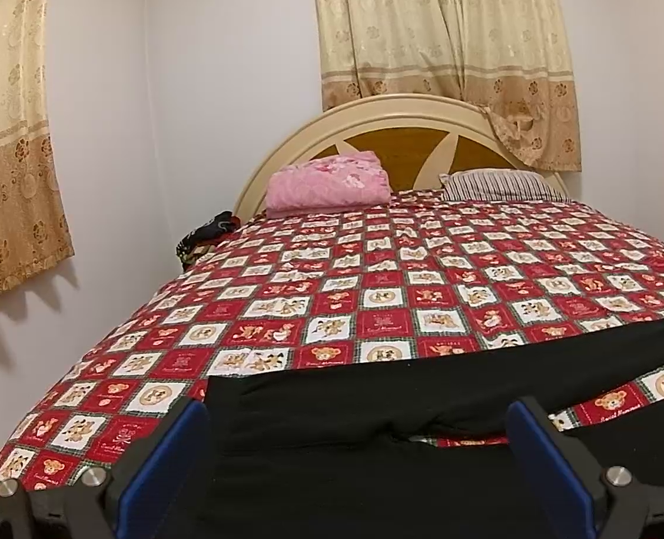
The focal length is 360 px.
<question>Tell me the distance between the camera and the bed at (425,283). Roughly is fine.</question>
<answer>26 in</answer>
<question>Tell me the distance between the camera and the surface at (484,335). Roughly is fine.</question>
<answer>19 in</answer>
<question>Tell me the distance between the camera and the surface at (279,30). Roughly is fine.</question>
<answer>65 in</answer>
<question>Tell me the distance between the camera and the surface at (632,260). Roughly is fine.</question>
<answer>25 in</answer>
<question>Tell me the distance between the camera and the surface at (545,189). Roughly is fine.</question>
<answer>53 in</answer>
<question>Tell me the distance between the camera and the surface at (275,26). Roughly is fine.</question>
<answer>64 in</answer>
